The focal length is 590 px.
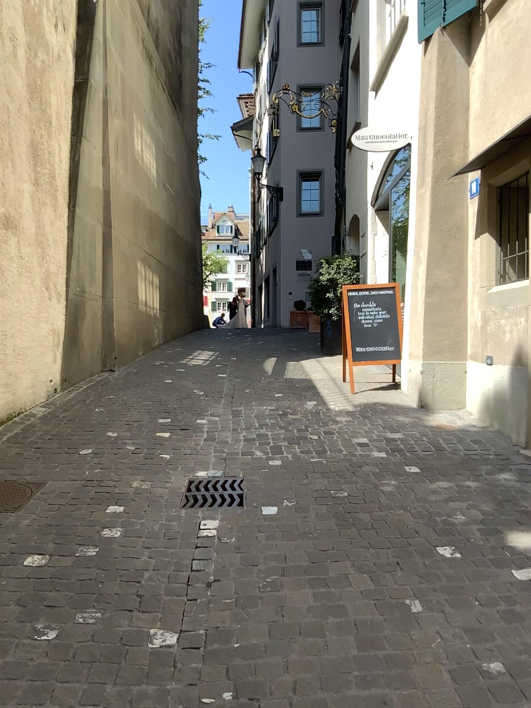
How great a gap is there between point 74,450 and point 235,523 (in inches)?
67.6

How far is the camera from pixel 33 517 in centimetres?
320

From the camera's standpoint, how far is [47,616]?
2.30 m

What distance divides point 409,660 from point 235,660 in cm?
61

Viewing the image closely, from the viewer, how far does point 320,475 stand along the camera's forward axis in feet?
12.8

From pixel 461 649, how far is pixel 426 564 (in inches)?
23.8

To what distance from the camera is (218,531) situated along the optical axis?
122 inches

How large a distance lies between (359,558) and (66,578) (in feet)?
4.36

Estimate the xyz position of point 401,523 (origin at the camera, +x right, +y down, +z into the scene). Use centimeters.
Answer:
(72, 91, 315)

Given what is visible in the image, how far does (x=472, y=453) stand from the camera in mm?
4254

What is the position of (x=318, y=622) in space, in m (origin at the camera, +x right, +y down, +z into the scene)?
(0.20, 1.05, 2.30)

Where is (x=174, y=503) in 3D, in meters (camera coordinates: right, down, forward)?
(-0.54, 0.89, 3.45)

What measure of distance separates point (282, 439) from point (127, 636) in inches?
101

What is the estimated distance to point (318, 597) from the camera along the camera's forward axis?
2.46 m

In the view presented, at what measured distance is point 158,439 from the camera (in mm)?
4672

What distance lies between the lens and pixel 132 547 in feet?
9.47

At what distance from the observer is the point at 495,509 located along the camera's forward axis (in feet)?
10.8
